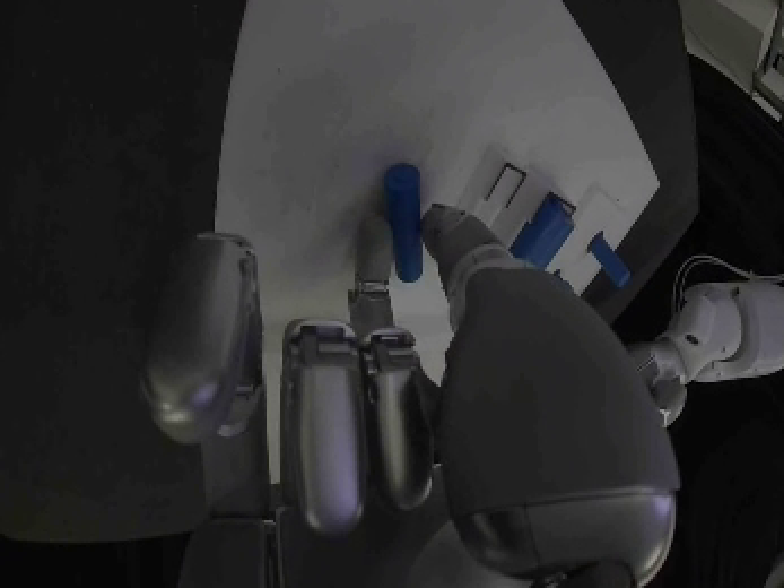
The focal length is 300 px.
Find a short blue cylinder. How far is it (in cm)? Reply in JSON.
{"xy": [403, 182], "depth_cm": 11.8}
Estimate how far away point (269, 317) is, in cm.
13.8
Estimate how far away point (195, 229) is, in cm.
9.3
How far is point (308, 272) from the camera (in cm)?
13.5
